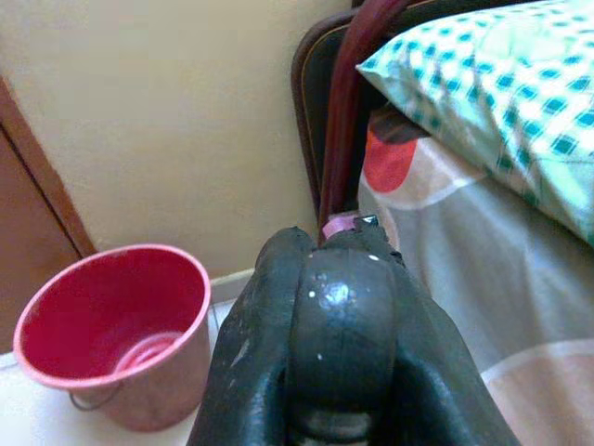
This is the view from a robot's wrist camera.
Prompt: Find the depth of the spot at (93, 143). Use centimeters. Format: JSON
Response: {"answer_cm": 61.6}

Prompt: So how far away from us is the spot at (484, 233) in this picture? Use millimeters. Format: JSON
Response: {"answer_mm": 398}

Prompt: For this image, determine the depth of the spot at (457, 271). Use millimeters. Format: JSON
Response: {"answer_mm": 433}

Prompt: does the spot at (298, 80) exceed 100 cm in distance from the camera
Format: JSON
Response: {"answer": false}

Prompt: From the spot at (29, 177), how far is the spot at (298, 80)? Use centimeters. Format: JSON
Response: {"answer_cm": 47.3}

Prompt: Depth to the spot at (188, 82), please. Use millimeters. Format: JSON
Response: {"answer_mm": 597}

